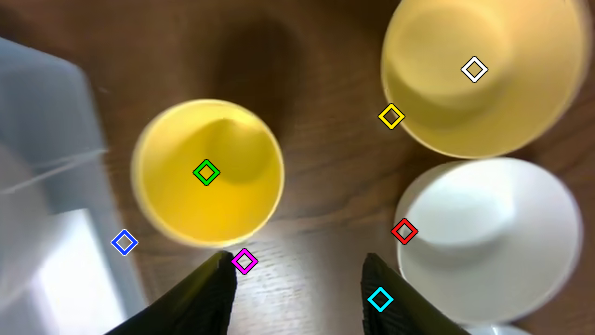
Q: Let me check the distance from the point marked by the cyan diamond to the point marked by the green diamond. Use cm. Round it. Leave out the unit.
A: 17
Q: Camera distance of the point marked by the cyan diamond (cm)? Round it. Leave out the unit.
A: 8
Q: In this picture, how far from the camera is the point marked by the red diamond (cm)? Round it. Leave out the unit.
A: 24
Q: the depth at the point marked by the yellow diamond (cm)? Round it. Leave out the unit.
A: 23
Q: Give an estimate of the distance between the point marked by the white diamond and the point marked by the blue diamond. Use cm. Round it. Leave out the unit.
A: 31
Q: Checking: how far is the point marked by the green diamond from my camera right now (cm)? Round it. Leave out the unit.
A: 23
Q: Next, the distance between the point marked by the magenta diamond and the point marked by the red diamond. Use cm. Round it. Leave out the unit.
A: 13
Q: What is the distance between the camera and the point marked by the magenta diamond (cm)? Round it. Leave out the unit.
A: 25
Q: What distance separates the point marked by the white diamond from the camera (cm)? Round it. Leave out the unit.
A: 22
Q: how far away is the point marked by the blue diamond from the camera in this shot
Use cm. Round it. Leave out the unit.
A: 25
